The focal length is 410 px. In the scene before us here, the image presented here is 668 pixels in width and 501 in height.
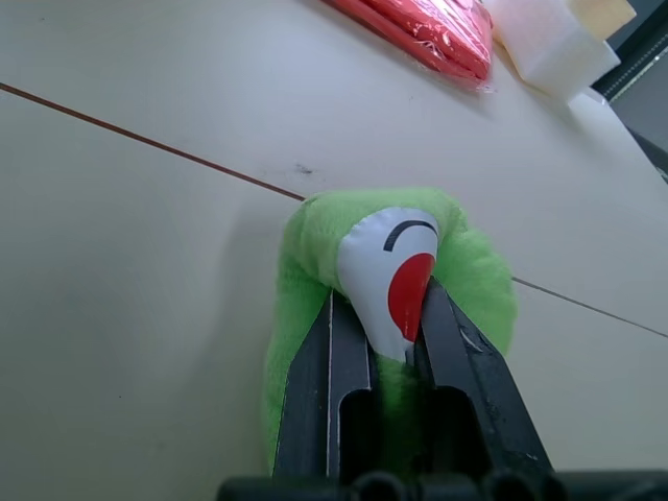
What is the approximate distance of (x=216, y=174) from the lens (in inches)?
5.48

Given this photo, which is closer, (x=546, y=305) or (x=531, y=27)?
(x=546, y=305)

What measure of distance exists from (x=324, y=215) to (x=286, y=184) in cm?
7.5

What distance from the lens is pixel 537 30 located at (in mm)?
402

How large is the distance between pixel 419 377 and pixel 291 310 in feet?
0.102

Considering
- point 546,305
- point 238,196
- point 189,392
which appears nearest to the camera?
point 189,392

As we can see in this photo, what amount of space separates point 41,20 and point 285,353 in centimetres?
14.2

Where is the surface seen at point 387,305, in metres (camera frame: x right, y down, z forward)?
(0.010, 0.009, 0.068)

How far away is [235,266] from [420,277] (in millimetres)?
66

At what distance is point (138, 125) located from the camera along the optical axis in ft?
0.437

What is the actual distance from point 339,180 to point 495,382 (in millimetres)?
121

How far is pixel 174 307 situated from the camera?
0.349 feet

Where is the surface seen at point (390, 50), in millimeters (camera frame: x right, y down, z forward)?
(42, -136, 281)

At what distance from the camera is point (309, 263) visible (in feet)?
0.273

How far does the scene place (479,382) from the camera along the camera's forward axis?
2.41 inches

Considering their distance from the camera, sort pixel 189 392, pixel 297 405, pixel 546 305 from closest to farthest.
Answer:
pixel 297 405
pixel 189 392
pixel 546 305

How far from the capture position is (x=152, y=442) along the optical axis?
88 mm

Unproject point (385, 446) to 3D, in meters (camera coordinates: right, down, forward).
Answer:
(0.009, 0.030, 0.063)

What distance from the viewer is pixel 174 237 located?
0.118m

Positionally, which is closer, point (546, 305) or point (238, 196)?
point (238, 196)

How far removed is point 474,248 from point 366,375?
0.195ft

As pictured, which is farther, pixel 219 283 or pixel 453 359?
pixel 219 283

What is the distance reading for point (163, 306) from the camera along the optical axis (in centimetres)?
10.5
